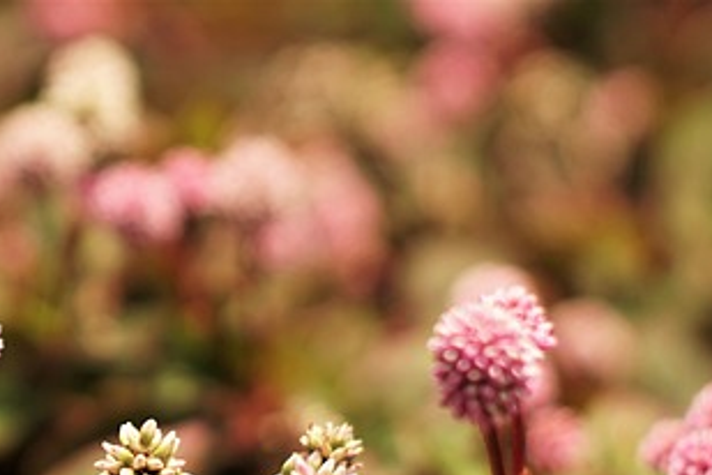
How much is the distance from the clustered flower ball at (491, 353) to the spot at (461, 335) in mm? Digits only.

4

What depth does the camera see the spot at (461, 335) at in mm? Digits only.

274

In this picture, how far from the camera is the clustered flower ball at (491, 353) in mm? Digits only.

272

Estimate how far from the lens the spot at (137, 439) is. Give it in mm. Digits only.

294

